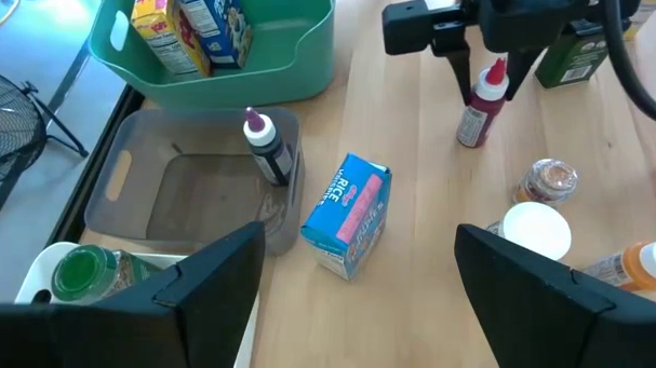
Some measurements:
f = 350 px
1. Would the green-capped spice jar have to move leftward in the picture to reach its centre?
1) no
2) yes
1
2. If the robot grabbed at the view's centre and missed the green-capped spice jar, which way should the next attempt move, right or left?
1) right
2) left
2
